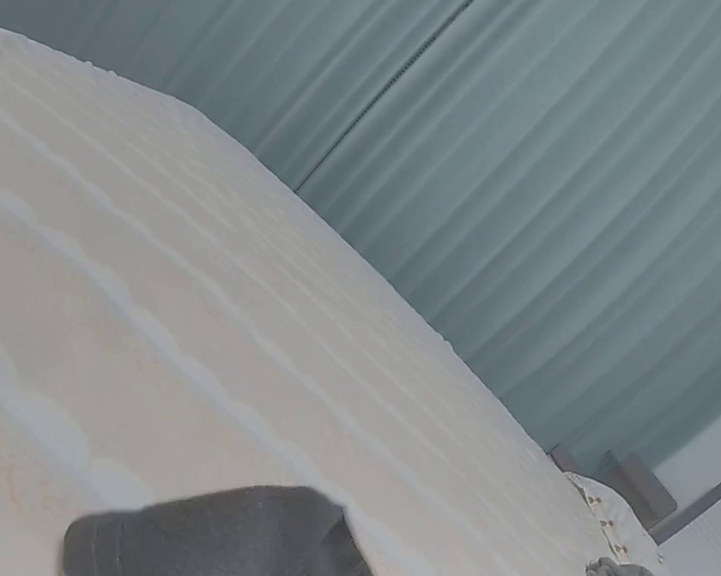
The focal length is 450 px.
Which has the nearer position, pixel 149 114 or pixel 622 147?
pixel 149 114

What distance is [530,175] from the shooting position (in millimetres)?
1412

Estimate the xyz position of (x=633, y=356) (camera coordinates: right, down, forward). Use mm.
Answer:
(982, 197, 1520)

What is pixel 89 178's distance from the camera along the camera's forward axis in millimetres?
240

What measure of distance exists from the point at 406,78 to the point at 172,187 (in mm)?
1182

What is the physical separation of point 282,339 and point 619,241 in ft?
4.891

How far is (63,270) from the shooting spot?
15.1 cm

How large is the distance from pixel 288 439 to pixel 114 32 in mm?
1677

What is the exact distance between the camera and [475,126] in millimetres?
1385

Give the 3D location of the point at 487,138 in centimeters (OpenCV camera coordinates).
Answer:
(39.5, -45.8, 139.1)

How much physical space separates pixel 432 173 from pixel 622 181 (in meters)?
0.622

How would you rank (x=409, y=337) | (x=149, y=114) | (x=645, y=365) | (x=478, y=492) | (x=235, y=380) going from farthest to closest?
(x=645, y=365) → (x=409, y=337) → (x=149, y=114) → (x=478, y=492) → (x=235, y=380)

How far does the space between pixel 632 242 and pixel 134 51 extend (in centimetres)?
173.4

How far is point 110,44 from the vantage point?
1.324m

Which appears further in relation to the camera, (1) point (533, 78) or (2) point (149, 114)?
(1) point (533, 78)

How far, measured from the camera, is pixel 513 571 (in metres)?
0.294

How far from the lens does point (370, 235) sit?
57.06 inches

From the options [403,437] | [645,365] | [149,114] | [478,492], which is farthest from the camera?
[645,365]

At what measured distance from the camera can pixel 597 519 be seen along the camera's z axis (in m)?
1.091

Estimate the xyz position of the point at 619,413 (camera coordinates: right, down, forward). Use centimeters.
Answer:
(98.4, 41.5, 156.8)

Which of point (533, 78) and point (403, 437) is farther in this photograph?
point (533, 78)

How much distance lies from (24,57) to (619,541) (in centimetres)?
148.6

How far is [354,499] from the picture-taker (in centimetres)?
19.3
